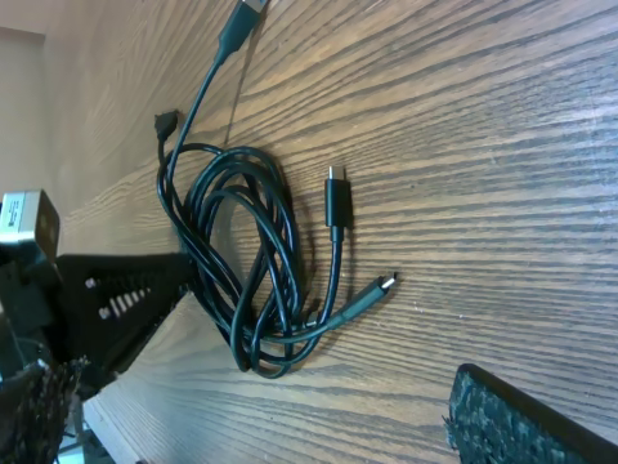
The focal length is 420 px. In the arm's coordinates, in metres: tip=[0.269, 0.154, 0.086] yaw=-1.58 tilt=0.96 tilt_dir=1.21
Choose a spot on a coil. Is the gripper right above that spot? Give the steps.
Coil: at (243, 245)
Going straight down, the gripper lands at: (482, 304)
Gap right in the image ≈ -0.163 m
Gap up in the image ≈ -0.003 m
Image right, in the arm's axes = (cos(yaw), sin(yaw)) = (cos(-1.58), sin(-1.58)) = (-0.009, -1.000)
Image up, in the arm's axes = (-sin(yaw), cos(yaw)) = (1.000, -0.009)
Move = gap right × image right + gap up × image up = -0.163 × (-0.009, -1.000) + (-0.003) × (1.000, -0.009) = (-0.002, 0.163) m
New position = tip + move = (0.269, 0.154) + (-0.002, 0.163) = (0.267, 0.317) m
Distance to move = √((-0.002)² + 0.163²) = 0.163 m
Lined up (within 0.02 m)? 0.163 ≥ 0.02, so no
